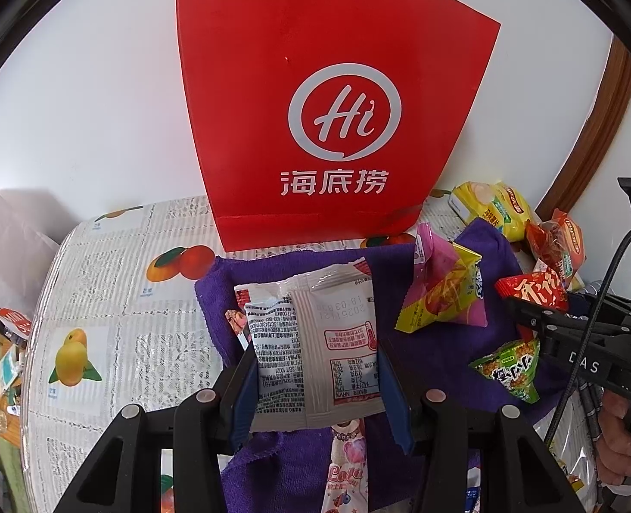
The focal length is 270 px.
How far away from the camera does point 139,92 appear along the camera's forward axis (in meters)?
0.206

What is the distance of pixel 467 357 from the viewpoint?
211 millimetres

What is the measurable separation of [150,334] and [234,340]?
10.1 centimetres

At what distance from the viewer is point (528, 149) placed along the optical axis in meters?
0.350

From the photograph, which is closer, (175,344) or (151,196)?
(175,344)

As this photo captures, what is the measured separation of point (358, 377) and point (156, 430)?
0.264ft

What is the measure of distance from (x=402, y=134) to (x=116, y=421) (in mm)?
244

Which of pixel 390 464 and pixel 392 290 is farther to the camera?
pixel 392 290

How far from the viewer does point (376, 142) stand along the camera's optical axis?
196 mm

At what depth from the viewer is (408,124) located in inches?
7.27

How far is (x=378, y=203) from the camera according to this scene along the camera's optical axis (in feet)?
0.839

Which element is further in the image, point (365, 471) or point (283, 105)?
point (283, 105)

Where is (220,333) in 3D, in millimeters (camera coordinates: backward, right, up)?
(-180, -70, -55)

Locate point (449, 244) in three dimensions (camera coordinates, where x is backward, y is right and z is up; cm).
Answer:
(-22.1, 12.2, 1.2)

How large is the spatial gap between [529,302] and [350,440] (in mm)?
159

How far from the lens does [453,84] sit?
154 mm

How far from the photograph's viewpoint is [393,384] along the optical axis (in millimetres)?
81
